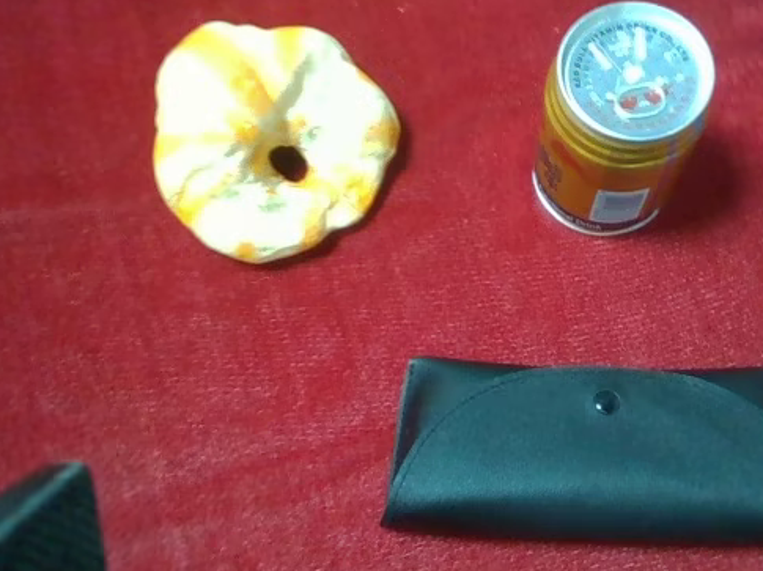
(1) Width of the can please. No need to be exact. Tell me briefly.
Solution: About 0.06 m, judging by the image.
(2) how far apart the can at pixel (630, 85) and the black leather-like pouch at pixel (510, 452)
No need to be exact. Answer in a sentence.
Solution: My estimate is 0.15 m.
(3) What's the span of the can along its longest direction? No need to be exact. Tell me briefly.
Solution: Somewhere around 0.10 m.
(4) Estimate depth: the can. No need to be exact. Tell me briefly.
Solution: 0.36 m, roughly.
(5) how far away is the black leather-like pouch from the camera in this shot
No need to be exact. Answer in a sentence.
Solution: That's 0.36 m.
